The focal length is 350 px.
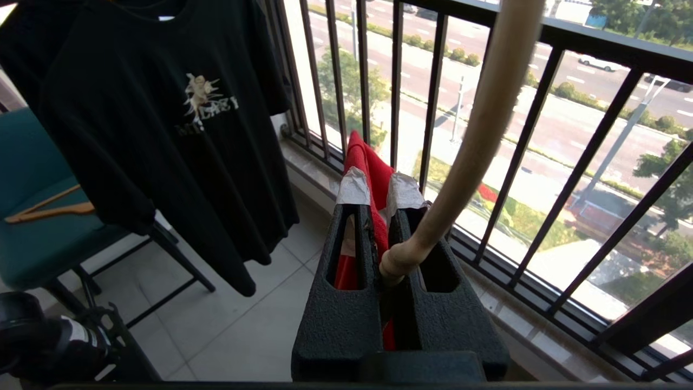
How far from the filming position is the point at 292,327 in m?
1.362

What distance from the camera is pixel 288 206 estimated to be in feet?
3.221

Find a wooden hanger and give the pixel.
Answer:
[72,209]

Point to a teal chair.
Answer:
[38, 243]
